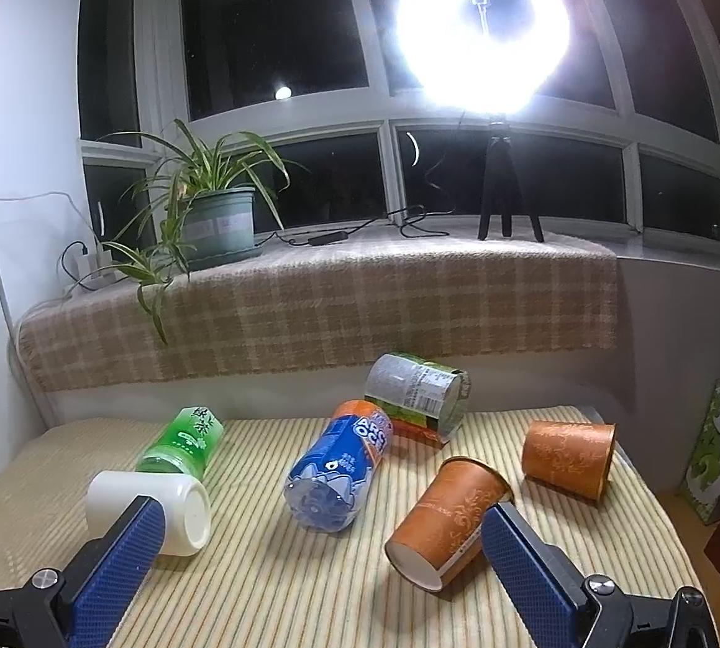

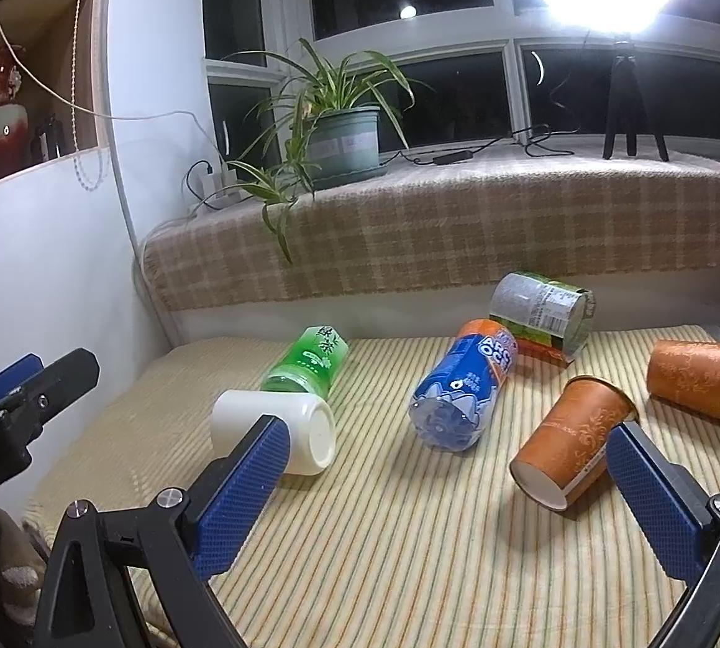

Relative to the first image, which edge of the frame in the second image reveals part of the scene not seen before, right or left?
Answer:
left
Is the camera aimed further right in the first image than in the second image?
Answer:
yes
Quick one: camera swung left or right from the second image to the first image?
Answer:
right
